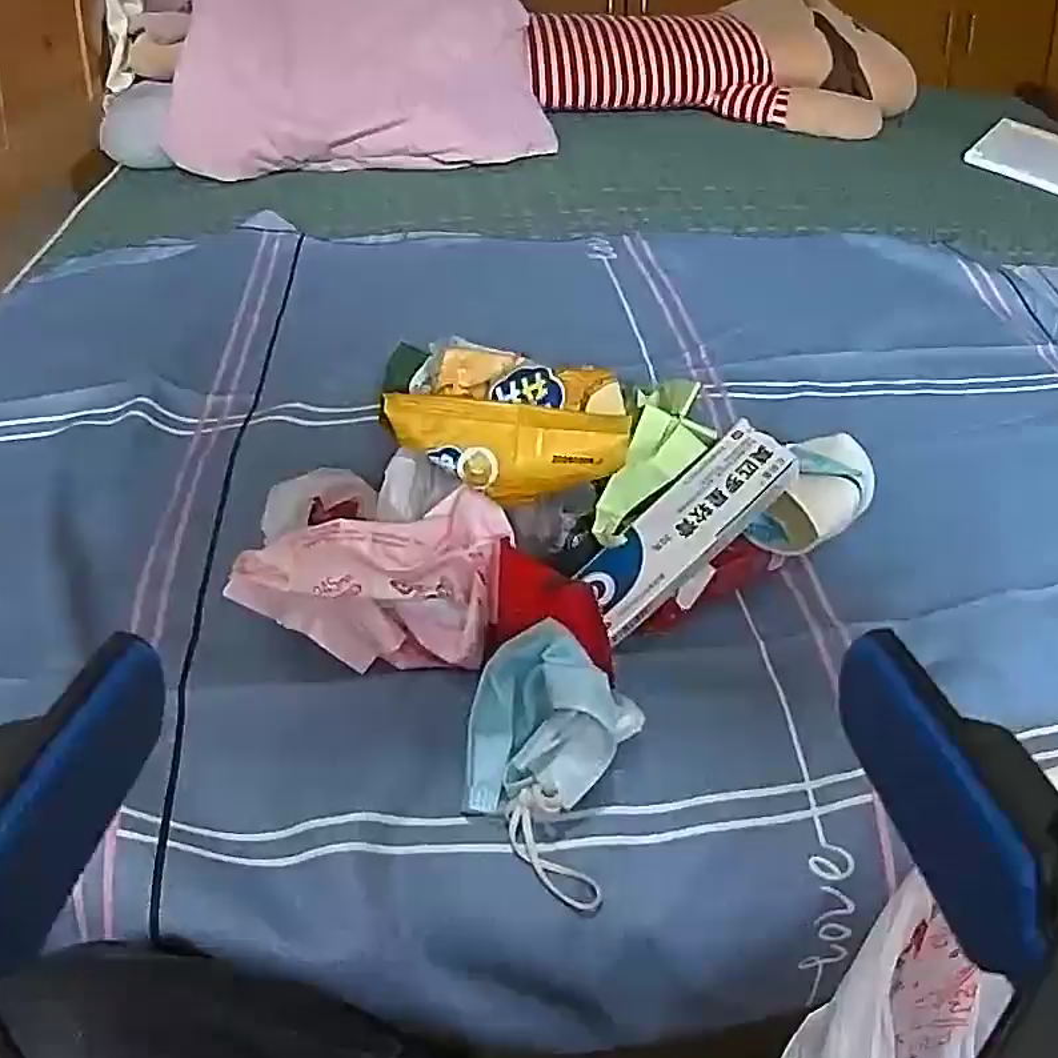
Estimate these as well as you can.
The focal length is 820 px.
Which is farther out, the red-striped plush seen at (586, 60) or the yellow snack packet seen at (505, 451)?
I think the red-striped plush.

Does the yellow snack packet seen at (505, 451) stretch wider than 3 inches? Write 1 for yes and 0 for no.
0

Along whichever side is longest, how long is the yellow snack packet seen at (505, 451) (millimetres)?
104 millimetres, roughly.

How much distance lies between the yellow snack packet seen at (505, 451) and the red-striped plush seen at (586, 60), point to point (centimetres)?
It's about 93.8 centimetres.

